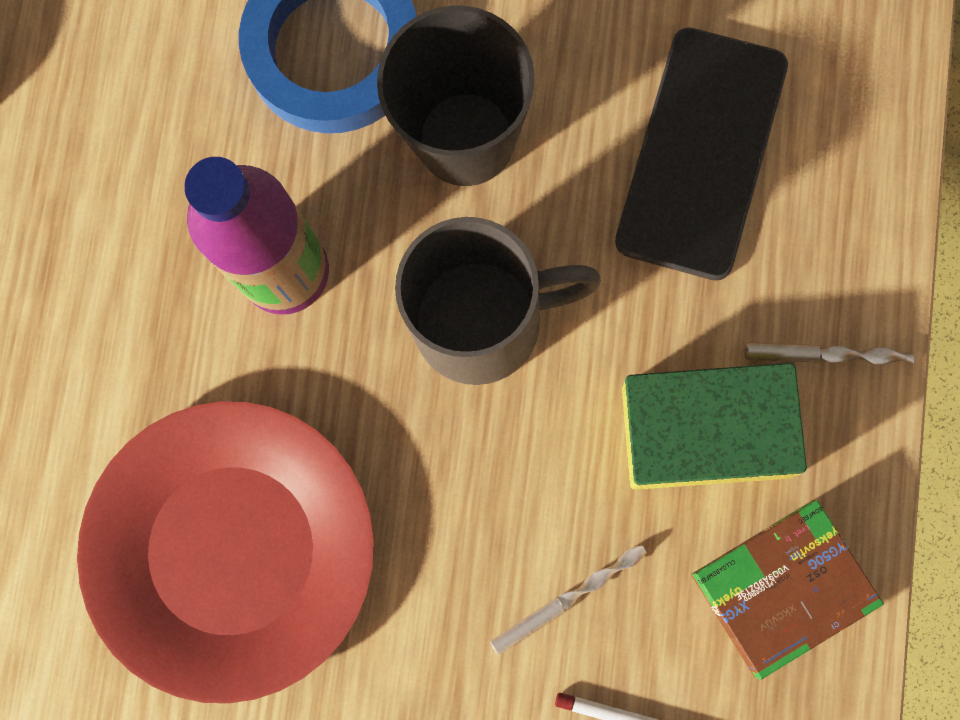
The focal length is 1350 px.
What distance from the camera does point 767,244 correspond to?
0.834 m

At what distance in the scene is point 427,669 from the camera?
2.627 feet

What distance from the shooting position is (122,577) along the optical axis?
0.808 metres

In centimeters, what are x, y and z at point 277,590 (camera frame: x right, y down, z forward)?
(-12.1, 13.8, 80.9)

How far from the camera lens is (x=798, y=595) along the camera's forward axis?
2.526 feet

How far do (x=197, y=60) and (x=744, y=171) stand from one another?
0.355 meters

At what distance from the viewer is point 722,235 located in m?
0.827

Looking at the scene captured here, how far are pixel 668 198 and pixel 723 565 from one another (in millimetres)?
226

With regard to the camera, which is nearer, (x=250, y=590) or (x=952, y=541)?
(x=250, y=590)

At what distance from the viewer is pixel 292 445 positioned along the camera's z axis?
81.3cm

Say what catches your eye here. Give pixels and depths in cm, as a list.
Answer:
- mug [479,298]: 83.3 cm

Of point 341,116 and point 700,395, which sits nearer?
point 700,395

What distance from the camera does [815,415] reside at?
2.672 feet

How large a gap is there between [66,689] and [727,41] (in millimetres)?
566

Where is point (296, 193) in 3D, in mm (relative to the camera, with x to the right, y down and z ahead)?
(-116, -105, 854)

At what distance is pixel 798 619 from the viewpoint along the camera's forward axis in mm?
768

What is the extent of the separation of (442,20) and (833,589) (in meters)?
0.393

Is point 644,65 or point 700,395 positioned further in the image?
point 644,65
